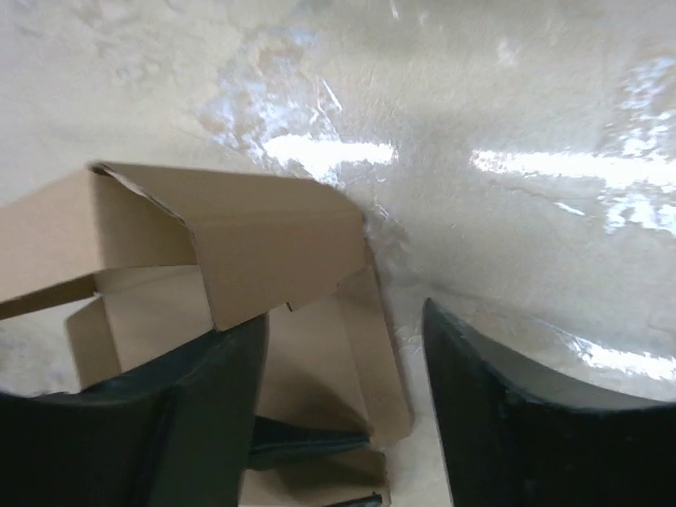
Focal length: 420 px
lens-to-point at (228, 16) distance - 10 inches
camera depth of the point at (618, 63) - 7 inches
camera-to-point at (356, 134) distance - 9 inches
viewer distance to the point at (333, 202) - 8 inches
